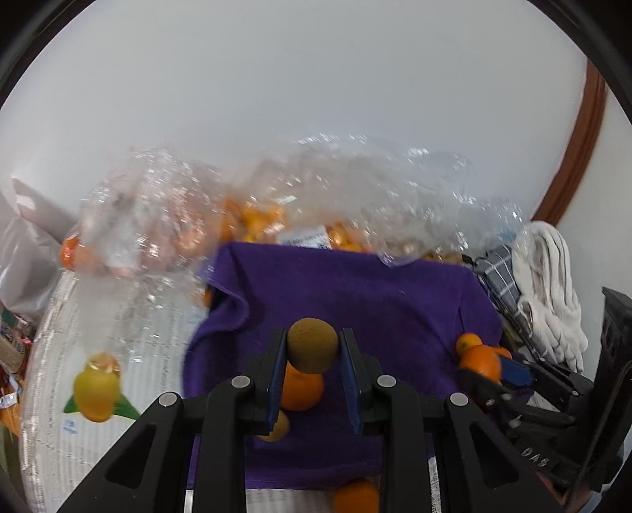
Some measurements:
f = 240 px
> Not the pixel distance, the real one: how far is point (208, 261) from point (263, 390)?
approximately 166 millimeters
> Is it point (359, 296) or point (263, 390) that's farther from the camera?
point (359, 296)
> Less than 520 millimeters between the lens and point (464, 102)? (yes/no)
yes
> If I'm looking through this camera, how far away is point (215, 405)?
approximately 63 millimeters
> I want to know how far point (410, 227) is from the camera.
approximately 288 millimeters
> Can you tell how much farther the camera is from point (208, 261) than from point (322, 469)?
approximately 98 millimeters
